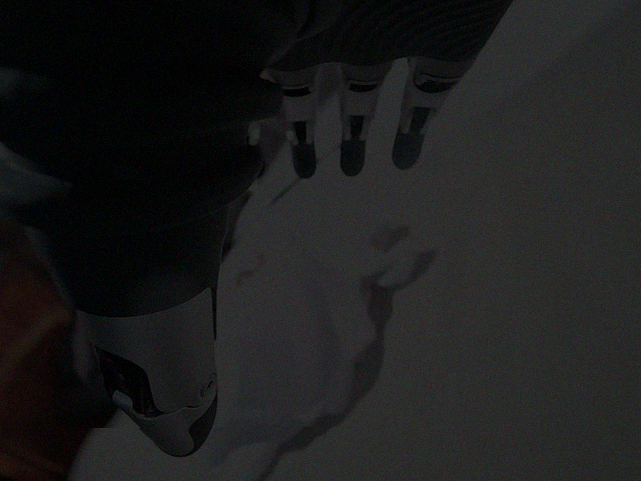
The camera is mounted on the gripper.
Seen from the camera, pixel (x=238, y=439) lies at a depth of 28 centimetres.
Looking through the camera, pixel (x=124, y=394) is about 8 centimetres away.
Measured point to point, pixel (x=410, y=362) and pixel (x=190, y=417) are 17 centimetres apart.
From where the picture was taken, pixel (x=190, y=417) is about 9 centimetres away.
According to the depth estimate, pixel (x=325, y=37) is 9 centimetres from the camera.
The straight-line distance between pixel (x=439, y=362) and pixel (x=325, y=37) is 19 centimetres.
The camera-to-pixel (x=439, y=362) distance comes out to 21 centimetres.
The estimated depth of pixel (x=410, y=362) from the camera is 22 centimetres.
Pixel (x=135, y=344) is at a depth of 7 centimetres.
